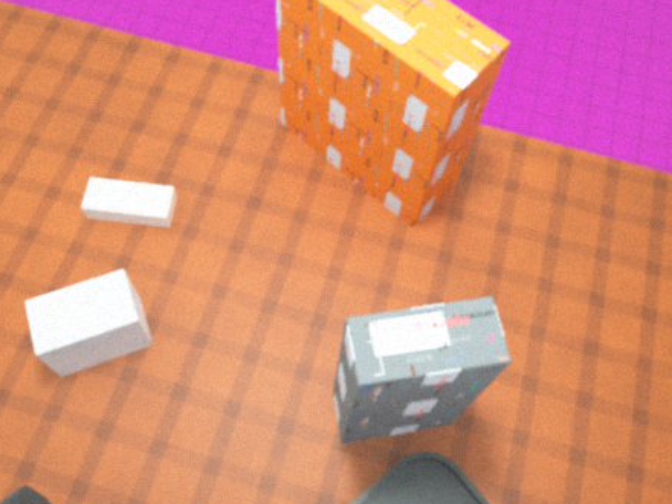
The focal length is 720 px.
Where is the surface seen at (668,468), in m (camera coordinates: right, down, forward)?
(0.260, 0.168, 0.581)

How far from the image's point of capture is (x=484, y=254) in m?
0.648

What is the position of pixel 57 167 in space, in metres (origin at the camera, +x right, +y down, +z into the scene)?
(-0.263, -0.080, 0.665)

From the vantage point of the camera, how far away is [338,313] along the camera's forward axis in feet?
2.032

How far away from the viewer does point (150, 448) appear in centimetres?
56.8

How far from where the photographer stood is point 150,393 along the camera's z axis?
1.920ft

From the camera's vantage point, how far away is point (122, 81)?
708 millimetres

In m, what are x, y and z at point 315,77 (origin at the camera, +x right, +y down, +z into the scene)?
(-0.017, -0.145, 0.583)

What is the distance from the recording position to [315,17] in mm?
519

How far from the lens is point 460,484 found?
566 mm

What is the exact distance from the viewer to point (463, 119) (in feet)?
1.749

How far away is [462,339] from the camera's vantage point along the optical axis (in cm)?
41.5
